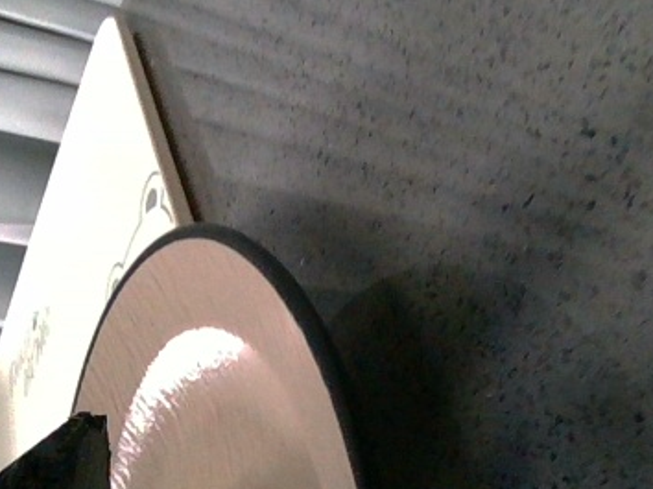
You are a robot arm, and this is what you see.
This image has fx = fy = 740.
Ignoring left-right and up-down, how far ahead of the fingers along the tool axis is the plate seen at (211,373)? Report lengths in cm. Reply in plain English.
Approximately 11.7 centimetres.

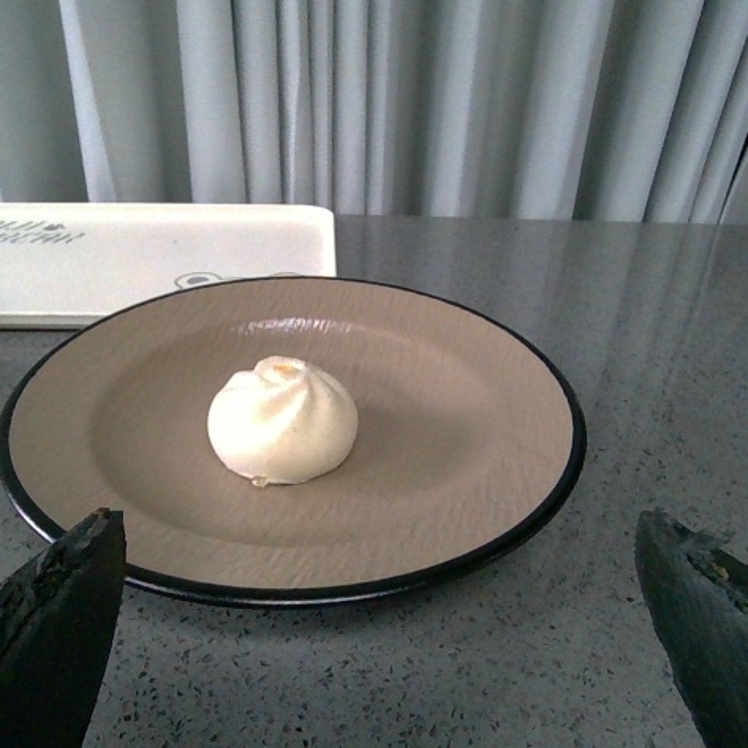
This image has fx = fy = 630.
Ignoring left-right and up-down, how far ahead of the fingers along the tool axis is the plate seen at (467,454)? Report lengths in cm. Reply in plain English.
Approximately 12.4 centimetres.

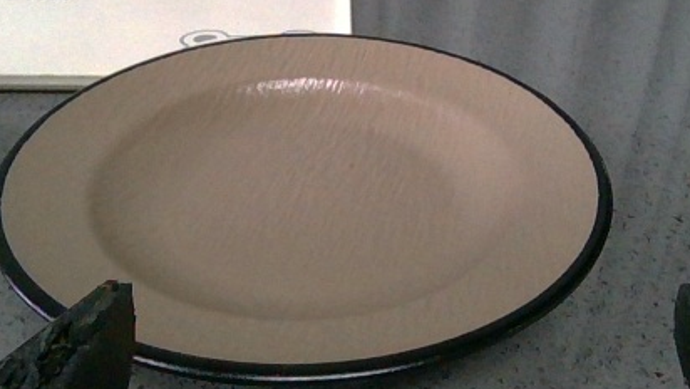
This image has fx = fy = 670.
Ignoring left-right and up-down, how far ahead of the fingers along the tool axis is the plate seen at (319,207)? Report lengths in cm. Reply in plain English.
Approximately 15.4 centimetres.

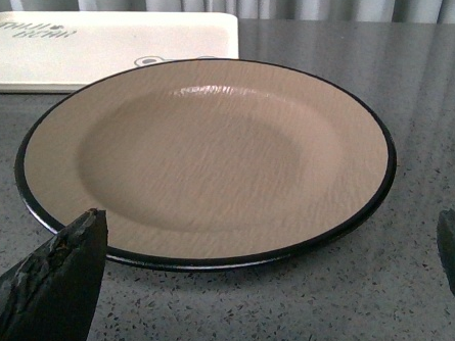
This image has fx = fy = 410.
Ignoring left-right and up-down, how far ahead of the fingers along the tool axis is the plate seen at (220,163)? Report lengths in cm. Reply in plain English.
Approximately 15.4 centimetres.

